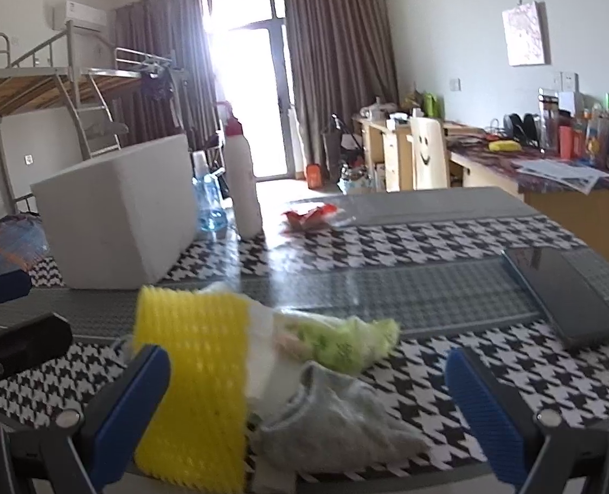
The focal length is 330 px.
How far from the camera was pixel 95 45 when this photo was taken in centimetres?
289.3

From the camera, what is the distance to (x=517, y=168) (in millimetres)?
729

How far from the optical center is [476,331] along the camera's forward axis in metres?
0.24

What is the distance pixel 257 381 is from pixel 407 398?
97 mm

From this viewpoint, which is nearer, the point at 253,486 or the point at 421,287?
the point at 253,486

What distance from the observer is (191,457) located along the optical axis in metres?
0.14

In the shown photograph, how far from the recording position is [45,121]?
2.29 m

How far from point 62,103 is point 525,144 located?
3559mm

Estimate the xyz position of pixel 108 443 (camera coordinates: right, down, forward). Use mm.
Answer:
(-49, 49, 62)

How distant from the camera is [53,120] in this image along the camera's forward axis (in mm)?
2411

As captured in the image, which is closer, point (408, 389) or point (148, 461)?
point (148, 461)

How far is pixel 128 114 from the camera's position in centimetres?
359.0

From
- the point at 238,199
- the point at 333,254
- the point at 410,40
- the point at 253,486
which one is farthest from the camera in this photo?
the point at 410,40

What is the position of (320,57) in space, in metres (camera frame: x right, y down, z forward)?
(0.175, -2.161, 3.354)

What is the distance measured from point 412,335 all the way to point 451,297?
6.8 centimetres

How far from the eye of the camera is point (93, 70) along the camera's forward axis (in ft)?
5.74

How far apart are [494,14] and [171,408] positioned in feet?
6.58

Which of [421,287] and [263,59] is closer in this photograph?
[421,287]

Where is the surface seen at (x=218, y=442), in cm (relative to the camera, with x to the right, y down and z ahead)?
(-4.4, 9.9, 14.3)

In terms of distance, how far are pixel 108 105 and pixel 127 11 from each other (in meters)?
1.33

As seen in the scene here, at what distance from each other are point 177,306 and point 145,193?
24.4 cm

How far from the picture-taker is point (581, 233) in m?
0.63

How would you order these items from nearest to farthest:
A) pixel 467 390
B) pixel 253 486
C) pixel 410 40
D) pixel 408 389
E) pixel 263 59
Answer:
pixel 467 390
pixel 253 486
pixel 408 389
pixel 410 40
pixel 263 59
